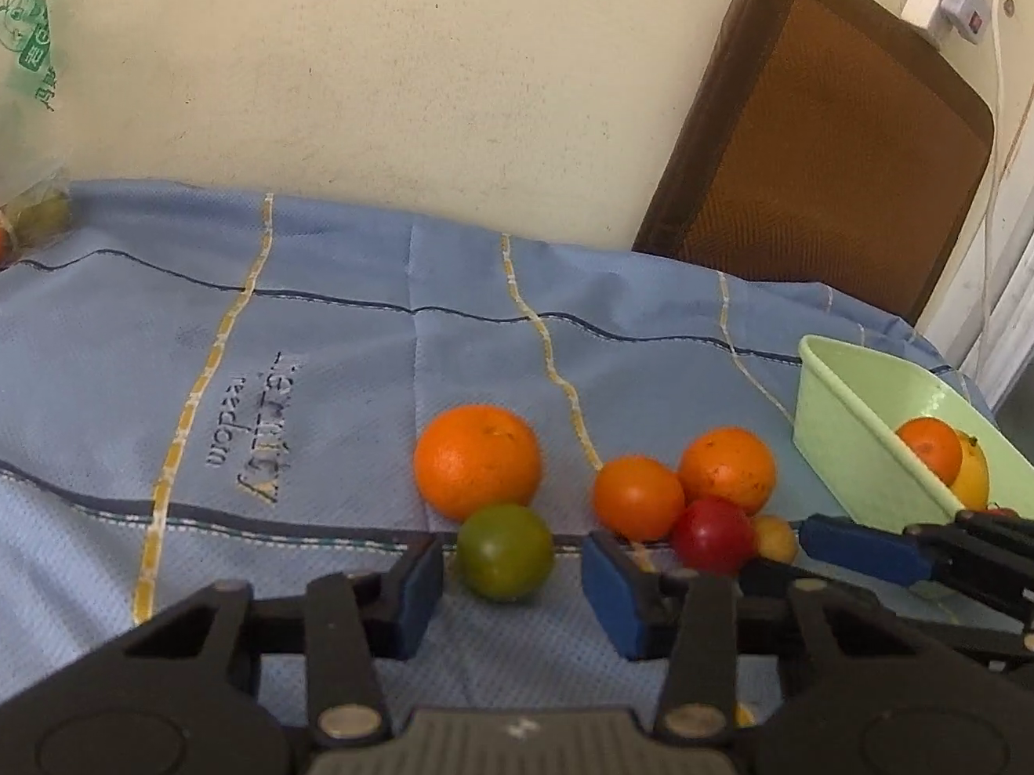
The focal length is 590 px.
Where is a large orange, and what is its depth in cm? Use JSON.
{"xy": [478, 462], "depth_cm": 17.0}
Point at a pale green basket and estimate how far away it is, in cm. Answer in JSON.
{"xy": [853, 414], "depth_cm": 24.3}
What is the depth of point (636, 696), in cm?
14.6
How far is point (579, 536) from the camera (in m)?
0.193
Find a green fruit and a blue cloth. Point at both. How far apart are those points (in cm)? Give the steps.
Green fruit: pixel (506, 552), depth ≈ 15.2 cm
Blue cloth: pixel (116, 421), depth ≈ 16.4 cm
Offset across the image ≈ 13.7 cm
Depth offset = 16.4 - 15.2 = 1.2 cm
Distance = √(offset across the image² + depth offset²) = √(13.7² + 1.2²) = 13.8 cm
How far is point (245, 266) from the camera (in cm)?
28.7
